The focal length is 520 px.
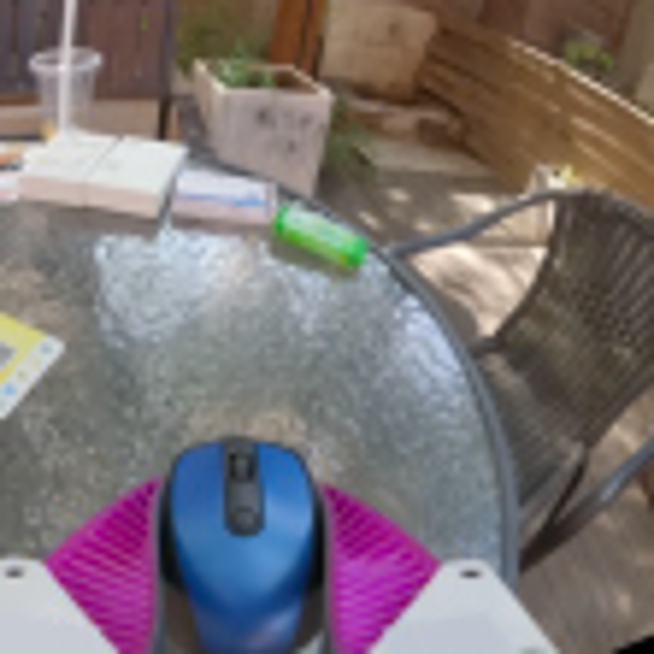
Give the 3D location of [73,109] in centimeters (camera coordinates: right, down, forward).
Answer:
(-28.6, -25.4, 50.7)

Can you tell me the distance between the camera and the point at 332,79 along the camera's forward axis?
3.245m

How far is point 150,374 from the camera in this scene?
1.084ft

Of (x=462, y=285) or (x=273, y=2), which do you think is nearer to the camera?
(x=462, y=285)

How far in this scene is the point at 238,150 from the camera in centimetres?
169.1

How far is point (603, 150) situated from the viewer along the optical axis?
2248mm

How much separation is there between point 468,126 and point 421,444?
3.267 metres

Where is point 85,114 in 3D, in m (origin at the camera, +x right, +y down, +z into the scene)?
(-0.282, -0.255, 0.531)

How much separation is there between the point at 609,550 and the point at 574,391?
734 millimetres

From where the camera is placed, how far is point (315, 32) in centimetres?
201.9

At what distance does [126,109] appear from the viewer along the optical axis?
1.872 meters

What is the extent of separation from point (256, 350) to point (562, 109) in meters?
2.749

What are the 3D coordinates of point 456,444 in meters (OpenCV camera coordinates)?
(0.094, 0.083, 0.355)

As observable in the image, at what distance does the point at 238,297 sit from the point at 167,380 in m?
0.106

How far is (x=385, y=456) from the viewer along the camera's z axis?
0.332m

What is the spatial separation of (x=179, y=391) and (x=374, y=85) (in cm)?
354.4

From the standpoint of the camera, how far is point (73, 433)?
0.915 ft

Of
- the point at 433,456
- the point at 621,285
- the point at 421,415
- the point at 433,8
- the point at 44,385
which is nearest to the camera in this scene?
the point at 44,385

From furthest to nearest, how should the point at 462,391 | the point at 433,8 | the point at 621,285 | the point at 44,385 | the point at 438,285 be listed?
the point at 433,8 → the point at 438,285 → the point at 621,285 → the point at 462,391 → the point at 44,385

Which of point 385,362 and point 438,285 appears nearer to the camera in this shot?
point 385,362

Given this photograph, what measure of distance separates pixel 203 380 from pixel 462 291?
1.758 metres

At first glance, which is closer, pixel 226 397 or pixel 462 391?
pixel 226 397

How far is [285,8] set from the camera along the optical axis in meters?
1.920
